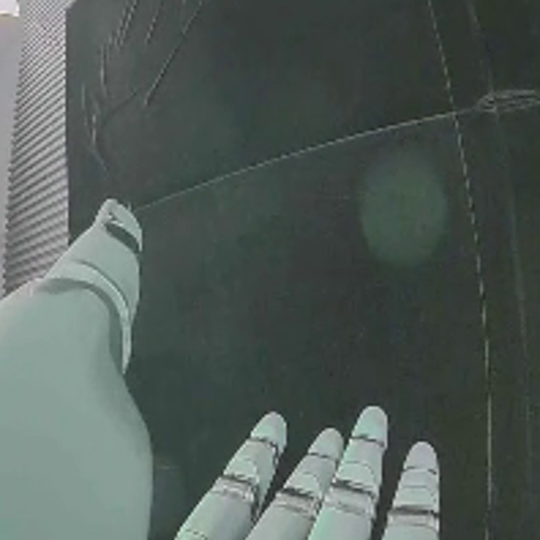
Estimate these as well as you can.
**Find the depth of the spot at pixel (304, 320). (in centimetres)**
Roughly 70.6 centimetres

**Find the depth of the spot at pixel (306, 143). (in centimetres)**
Roughly 73.9 centimetres

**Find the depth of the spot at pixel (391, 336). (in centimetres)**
Roughly 63.7 centimetres

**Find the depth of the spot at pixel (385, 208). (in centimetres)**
Roughly 66.4 centimetres

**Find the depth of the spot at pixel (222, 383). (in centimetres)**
Roughly 76.5 centimetres

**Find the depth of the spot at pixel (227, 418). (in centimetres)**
Roughly 74.9 centimetres

